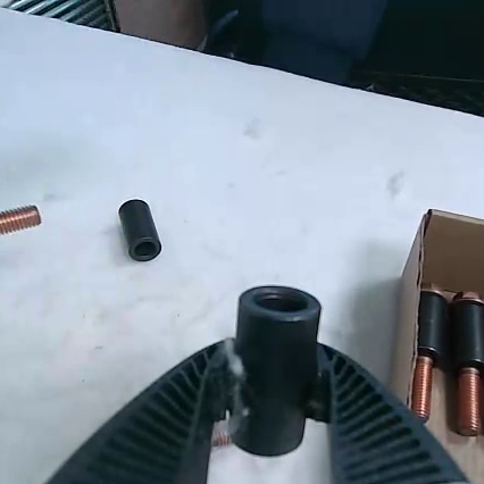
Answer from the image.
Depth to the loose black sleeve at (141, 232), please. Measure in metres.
0.271 m

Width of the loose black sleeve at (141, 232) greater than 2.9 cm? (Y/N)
N

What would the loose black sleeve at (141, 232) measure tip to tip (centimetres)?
3.6 cm

